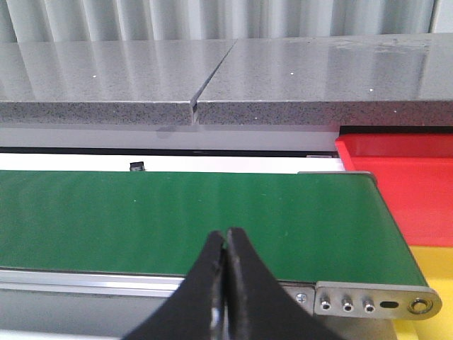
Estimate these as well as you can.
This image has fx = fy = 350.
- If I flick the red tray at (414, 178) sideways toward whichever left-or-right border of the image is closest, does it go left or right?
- Right
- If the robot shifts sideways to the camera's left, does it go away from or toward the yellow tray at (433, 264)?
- Away from
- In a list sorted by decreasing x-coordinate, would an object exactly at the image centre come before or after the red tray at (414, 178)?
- After
